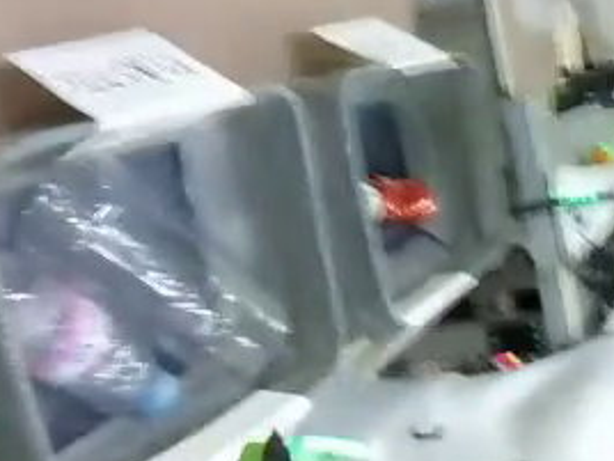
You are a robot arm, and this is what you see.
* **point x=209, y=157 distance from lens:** 603 millimetres
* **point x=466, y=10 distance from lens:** 1639 millimetres
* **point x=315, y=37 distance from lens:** 762 millimetres
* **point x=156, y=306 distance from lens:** 521 millimetres
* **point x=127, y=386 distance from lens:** 508 millimetres
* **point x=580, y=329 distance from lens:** 1674 millimetres
